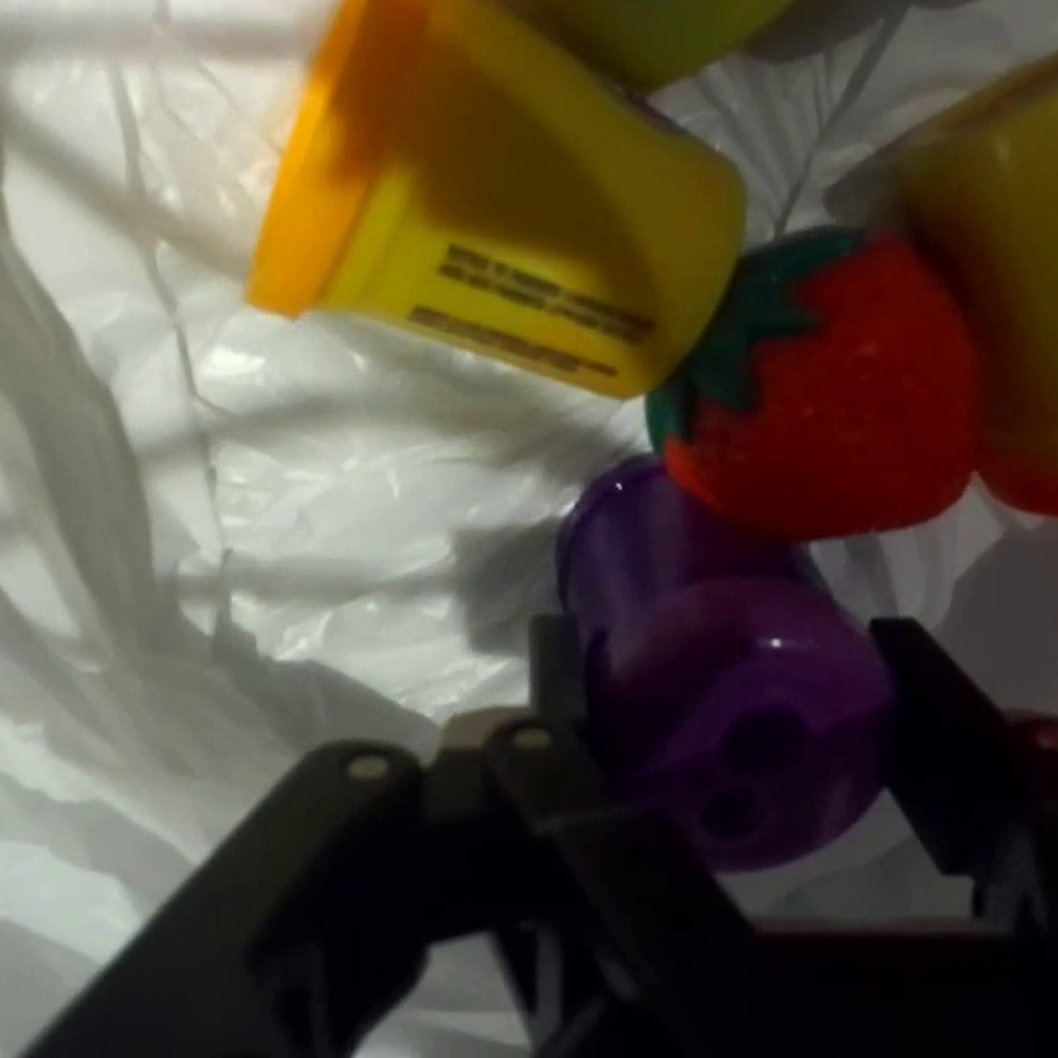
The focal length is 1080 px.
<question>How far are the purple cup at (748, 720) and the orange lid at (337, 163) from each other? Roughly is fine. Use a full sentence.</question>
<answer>The orange lid at (337, 163) lies at a distance from the purple cup at (748, 720) of about 8 cm.</answer>
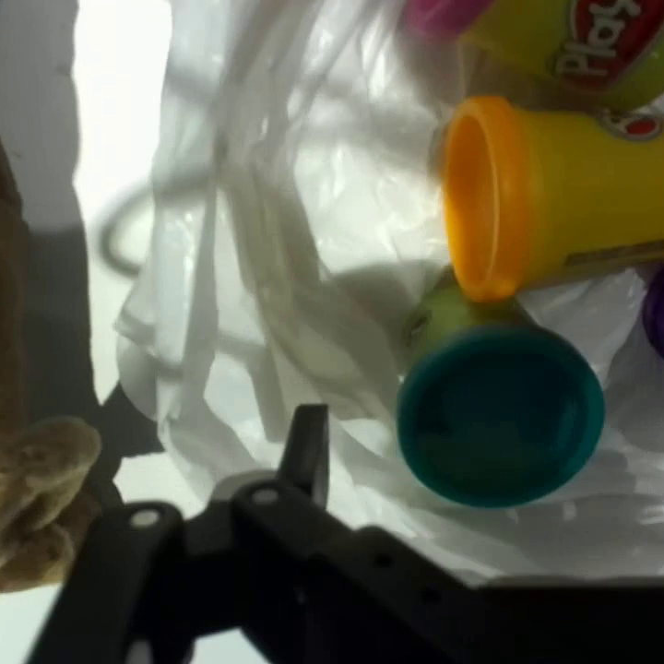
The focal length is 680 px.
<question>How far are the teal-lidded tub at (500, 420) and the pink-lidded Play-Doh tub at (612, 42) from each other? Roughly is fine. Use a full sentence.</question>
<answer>The pink-lidded Play-Doh tub at (612, 42) lies at a distance from the teal-lidded tub at (500, 420) of about 9 cm.</answer>
